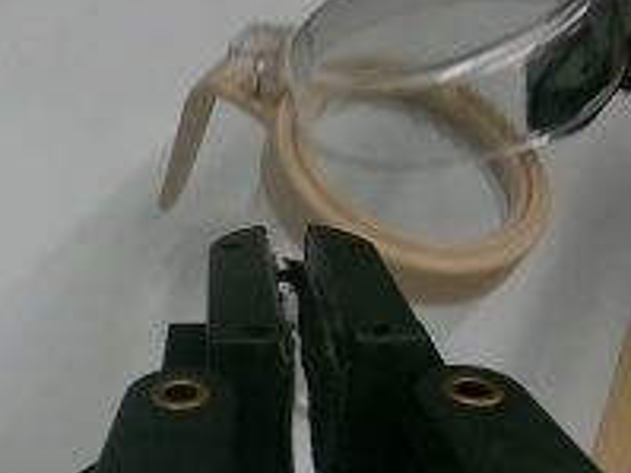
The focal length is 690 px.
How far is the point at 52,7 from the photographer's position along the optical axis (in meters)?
0.337

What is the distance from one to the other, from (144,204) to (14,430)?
0.107 metres

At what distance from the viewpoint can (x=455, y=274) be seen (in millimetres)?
176

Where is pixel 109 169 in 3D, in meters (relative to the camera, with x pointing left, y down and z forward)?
(0.087, -0.028, 0.283)

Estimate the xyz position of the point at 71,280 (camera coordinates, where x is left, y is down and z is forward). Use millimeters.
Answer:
(90, 16, 245)

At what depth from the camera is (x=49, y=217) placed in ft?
0.849

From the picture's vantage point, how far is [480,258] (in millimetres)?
180

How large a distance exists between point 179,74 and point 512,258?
0.207 metres

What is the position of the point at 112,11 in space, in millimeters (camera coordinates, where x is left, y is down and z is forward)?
(104, -114, 349)

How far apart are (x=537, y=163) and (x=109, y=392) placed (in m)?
0.151

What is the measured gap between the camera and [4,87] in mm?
294

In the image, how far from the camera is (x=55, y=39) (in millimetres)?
323

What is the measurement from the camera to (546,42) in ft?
0.606

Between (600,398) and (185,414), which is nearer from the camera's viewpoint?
(185,414)

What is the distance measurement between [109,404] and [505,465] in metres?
0.181

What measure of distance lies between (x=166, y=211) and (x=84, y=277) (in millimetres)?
45

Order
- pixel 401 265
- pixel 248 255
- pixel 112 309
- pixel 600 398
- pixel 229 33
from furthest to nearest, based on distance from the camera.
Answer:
pixel 229 33 > pixel 600 398 > pixel 112 309 > pixel 401 265 > pixel 248 255

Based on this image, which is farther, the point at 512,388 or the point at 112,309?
the point at 112,309

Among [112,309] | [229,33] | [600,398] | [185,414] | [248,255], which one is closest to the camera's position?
[185,414]

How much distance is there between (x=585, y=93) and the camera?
0.611 feet

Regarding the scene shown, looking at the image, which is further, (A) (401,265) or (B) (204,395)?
(A) (401,265)

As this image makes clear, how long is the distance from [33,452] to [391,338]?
163 millimetres

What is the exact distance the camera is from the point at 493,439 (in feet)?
0.224
